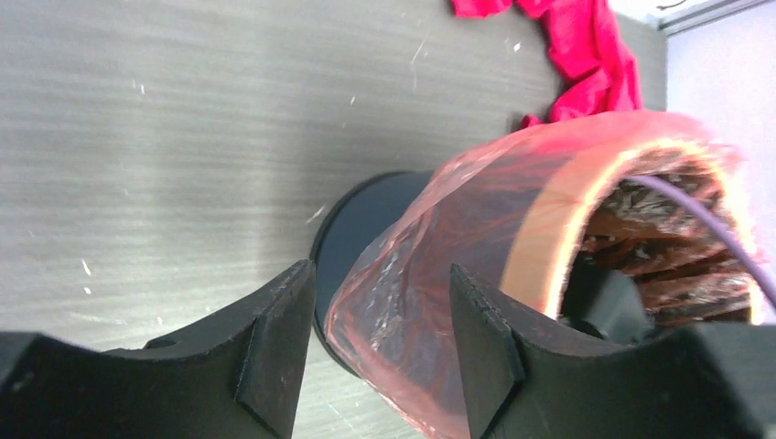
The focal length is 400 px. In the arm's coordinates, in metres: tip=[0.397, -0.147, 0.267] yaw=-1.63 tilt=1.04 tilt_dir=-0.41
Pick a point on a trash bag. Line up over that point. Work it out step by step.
Trash bag: pixel (529, 203)
Spot straight below the gripper: (248, 258)
Gap right in the image ≈ 0.073 m
Gap up in the image ≈ 0.028 m
Image right, in the arm's axes = (cos(yaw), sin(yaw)) = (cos(-1.63), sin(-1.63)) = (-0.059, -0.998)
Image up, in the arm's axes = (-sin(yaw), cos(yaw)) = (0.998, -0.059)
Move = gap right · image right + gap up · image up = 0.073 · (-0.059, -0.998) + 0.028 · (0.998, -0.059) = (0.024, -0.075) m
Goal = tip + move = (0.397, -0.147) + (0.024, -0.075) = (0.421, -0.222) m
Length of the move = √(0.024² + (-0.075)²) = 0.079 m
Already lined up (within 0.02 m)? 0.079 ≥ 0.02, so no
